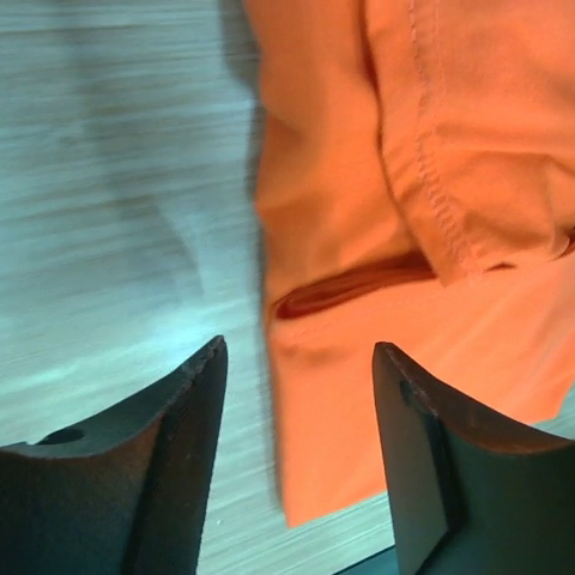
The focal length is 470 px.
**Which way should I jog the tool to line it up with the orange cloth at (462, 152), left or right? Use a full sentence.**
Relative to the end effector, the orange cloth at (462, 152) falls on the right.

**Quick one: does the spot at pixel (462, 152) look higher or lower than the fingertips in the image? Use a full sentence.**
The spot at pixel (462, 152) is higher in the image.

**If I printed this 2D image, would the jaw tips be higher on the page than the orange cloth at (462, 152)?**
No.

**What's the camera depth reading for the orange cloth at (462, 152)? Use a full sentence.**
The orange cloth at (462, 152) appears at a camera distance of 15.1 centimeters.

